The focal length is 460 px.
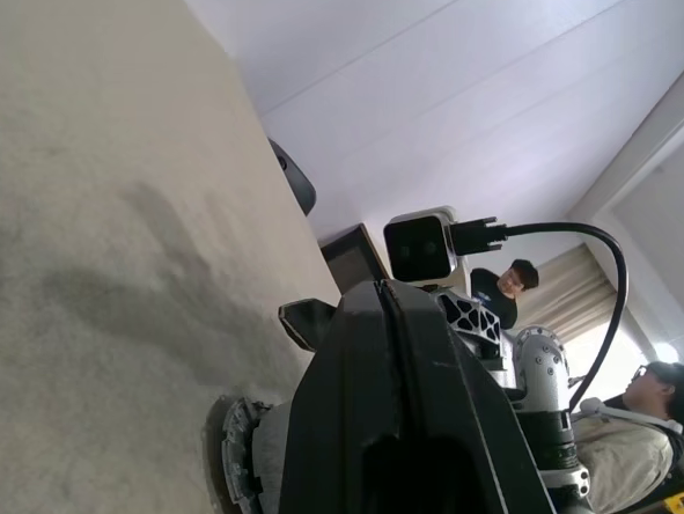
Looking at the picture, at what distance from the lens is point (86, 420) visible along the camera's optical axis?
15.9cm

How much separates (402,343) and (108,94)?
326mm

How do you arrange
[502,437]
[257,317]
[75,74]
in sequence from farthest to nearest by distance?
[257,317] > [75,74] > [502,437]

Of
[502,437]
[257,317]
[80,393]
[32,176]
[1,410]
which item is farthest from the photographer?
[257,317]

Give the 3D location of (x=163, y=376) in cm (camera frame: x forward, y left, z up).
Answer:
(21.3, 8.5, -5.8)

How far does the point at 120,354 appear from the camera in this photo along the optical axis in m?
0.19

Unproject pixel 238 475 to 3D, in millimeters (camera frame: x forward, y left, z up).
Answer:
(221, 51, -109)

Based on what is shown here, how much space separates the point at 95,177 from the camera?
24.6 centimetres

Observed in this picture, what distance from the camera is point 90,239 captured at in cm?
21.5

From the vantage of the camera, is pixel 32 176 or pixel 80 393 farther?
pixel 32 176

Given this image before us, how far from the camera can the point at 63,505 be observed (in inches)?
5.36

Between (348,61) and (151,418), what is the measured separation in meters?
1.06

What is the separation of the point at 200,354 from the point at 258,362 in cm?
7.1

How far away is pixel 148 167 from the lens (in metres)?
0.32

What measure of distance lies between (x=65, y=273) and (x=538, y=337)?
0.33 metres

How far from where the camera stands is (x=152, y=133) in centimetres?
35.2

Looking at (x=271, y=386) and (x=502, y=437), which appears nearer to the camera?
(x=502, y=437)

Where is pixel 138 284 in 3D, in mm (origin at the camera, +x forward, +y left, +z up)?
(233, 106, -14)

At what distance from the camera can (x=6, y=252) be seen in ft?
0.54

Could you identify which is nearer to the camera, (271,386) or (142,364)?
(142,364)

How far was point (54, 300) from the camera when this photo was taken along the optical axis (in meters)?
0.17

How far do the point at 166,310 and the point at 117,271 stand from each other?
1.41 inches

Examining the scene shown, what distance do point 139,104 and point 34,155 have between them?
0.561ft
